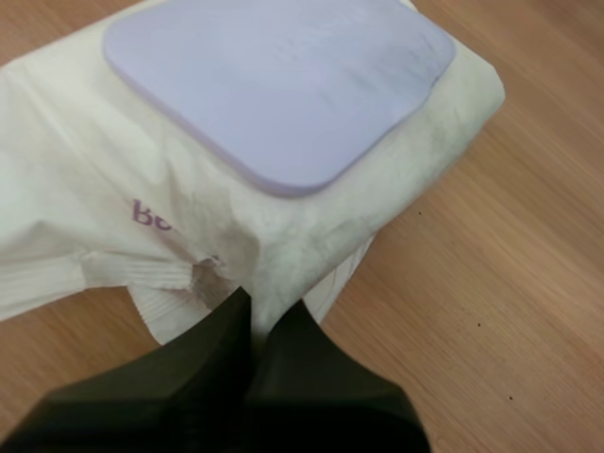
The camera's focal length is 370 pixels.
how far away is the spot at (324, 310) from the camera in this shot The depth is 156 mm.
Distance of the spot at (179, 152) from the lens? Roughly 93 mm.
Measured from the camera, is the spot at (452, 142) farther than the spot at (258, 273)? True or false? True.
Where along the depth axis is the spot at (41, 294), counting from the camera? Looks like 122 mm.
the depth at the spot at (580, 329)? It's about 196 mm away.
